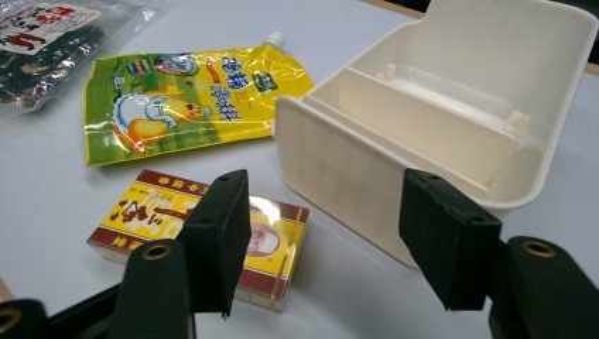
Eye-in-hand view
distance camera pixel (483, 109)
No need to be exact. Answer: Pixel (483, 109) has a depth from the camera of 12 in.
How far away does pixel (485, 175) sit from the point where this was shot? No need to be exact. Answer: Pixel (485, 175) lies at roughly 8 in from the camera.
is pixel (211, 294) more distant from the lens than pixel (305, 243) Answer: Nope.
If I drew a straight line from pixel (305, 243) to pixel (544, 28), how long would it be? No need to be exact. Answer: The distance of pixel (305, 243) from pixel (544, 28) is about 10 in.
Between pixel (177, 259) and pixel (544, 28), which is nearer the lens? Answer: Pixel (544, 28) and pixel (177, 259) differ in depth, and the closer of them is pixel (177, 259).
